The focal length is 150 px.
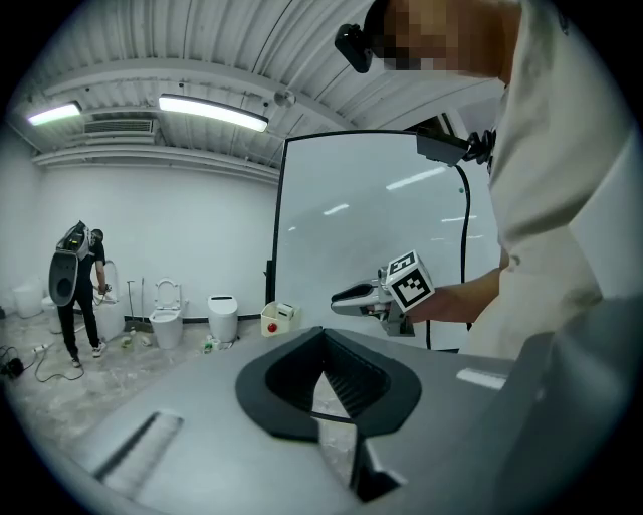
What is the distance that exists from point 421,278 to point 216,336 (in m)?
2.298

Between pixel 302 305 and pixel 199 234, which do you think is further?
pixel 199 234

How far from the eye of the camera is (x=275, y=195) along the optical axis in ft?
9.318

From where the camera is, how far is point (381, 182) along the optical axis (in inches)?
20.34

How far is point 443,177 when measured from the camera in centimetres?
45.9

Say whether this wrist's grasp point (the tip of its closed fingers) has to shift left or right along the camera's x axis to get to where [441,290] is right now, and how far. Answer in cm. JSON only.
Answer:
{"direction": "right", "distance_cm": 21.5}

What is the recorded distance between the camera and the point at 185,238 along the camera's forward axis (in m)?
1.922

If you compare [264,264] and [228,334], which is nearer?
[228,334]

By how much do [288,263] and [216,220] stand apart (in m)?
2.389

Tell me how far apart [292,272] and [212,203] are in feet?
8.261

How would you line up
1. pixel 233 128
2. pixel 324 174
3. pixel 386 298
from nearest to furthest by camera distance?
pixel 386 298, pixel 324 174, pixel 233 128

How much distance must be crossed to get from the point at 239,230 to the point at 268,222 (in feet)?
1.872

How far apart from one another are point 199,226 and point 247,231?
2.702ft

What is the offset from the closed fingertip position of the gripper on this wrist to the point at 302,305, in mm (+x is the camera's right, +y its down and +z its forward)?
(-79, 138, 458)

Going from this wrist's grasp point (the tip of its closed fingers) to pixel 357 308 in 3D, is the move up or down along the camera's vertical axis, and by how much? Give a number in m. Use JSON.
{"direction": "down", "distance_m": 0.047}

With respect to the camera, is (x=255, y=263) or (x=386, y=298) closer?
(x=386, y=298)

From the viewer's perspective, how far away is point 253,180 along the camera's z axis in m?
2.554

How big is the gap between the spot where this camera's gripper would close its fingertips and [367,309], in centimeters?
18.9

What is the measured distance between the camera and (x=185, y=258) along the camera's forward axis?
192.5 centimetres

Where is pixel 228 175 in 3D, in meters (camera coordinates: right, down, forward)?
(-1.654, -1.438, 2.271)

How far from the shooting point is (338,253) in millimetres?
544

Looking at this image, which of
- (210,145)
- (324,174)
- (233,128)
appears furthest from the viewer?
(210,145)

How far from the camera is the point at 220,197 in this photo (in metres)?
2.229

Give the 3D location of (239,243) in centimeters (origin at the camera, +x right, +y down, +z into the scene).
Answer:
(-143.3, -21.2, 246.5)

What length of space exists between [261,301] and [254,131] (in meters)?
2.844

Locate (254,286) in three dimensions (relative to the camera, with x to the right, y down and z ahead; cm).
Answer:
(-122.0, 55.4, 261.5)

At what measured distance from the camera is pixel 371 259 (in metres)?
0.518
